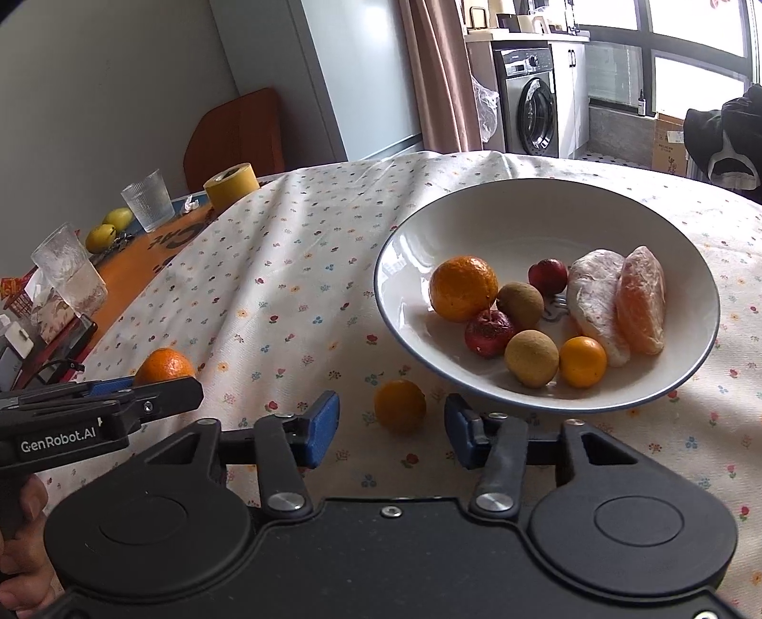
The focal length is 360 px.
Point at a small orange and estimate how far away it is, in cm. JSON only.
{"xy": [464, 284], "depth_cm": 18.3}
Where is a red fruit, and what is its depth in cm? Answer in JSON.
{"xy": [490, 329], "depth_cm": 17.3}
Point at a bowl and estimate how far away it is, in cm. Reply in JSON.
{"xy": [519, 222], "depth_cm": 25.0}
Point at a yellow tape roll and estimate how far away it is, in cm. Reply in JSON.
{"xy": [226, 187], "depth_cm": 44.8}
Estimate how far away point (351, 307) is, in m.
0.243
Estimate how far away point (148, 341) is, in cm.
27.0
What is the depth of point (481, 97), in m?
1.159
